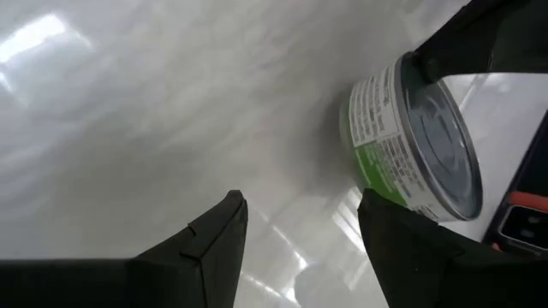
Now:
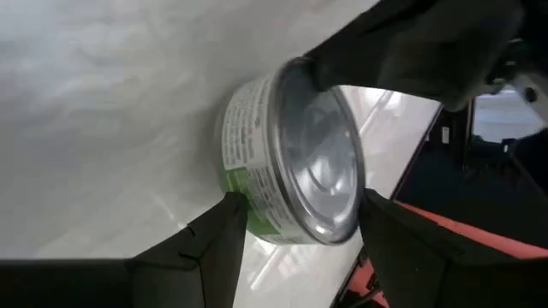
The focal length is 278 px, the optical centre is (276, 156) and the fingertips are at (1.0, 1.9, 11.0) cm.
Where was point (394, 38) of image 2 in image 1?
[504, 22]
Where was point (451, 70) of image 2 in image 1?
out of view
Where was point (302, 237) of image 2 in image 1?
[432, 207]
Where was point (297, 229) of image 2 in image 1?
[429, 196]
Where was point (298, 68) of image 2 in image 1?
[409, 61]
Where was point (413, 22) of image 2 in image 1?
[520, 5]
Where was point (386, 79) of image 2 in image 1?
[499, 62]
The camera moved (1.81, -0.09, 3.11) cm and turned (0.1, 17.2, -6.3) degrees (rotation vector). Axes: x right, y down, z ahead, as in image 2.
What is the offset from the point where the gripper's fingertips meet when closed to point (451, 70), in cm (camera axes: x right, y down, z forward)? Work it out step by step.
In image 1: out of view, so can't triangulate
Estimated depth ≈ 13.2 cm
Right of the camera = (x − centre x) × depth ÷ focal length = (451 − 276) × 13.2 ÷ 278 = 8.3 cm
Down from the camera = (y − centre y) × depth ÷ focal length = (70 − 156) × 13.2 ÷ 278 = -4.1 cm
From the fingertips = (right, down, depth) − fingertips = (8.3, -4.1, 13.2) − (1.0, 1.9, 11.0) = (7.3, -6.0, 2.2) cm
Between the fingers? no
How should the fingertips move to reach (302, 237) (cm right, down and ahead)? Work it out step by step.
In image 1: (432, 207)
Lens distortion: small, but the parallax is too slight for a reliable depth
Estimated depth ≈ 11.1 cm
Right of the camera = (x − centre x) × depth ÷ focal length = (302 − 276) × 11.1 ÷ 278 = 1.0 cm
Down from the camera = (y − centre y) × depth ÷ focal length = (237 − 156) × 11.1 ÷ 278 = 3.2 cm
From the fingertips = (right, down, depth) − fingertips = (1.0, 3.2, 11.1) − (1.0, 1.9, 11.0) = (0.0, 1.3, 0.1) cm
Between the fingers? maybe
